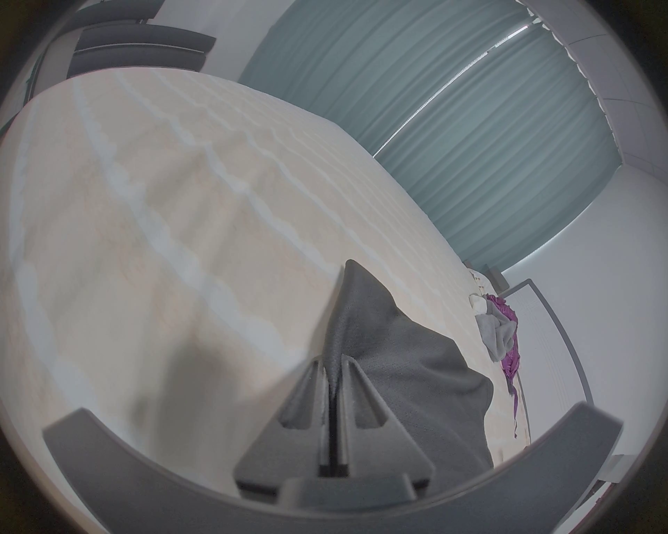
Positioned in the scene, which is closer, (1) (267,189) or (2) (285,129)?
(1) (267,189)

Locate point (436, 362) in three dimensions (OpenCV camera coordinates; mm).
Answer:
(105, 97, 155)

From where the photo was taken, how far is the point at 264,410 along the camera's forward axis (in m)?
0.066

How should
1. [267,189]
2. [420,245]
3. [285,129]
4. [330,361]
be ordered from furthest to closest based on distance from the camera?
[420,245], [285,129], [267,189], [330,361]

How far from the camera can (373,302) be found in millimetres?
139

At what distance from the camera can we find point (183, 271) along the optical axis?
0.074m

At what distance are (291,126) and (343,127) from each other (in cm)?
128.7

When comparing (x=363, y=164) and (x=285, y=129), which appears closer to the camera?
(x=285, y=129)

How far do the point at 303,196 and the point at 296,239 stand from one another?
70 mm

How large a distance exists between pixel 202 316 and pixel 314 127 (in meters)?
0.629

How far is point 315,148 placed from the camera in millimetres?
320

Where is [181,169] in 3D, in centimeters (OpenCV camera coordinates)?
(-11.1, -7.1, 9.7)

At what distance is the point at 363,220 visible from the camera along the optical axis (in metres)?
0.261

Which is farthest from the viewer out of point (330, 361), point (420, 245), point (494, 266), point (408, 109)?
point (494, 266)

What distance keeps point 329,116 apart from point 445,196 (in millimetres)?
1188

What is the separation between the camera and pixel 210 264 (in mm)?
86

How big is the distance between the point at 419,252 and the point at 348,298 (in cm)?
31.9

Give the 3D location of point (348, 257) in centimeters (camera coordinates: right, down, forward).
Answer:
(1.5, -1.0, 17.8)

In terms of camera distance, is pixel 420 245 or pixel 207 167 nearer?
pixel 207 167

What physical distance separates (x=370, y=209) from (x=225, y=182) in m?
0.243

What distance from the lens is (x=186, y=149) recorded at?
107 millimetres

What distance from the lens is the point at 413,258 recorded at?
32.3 cm

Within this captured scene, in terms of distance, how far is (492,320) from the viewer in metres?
0.448
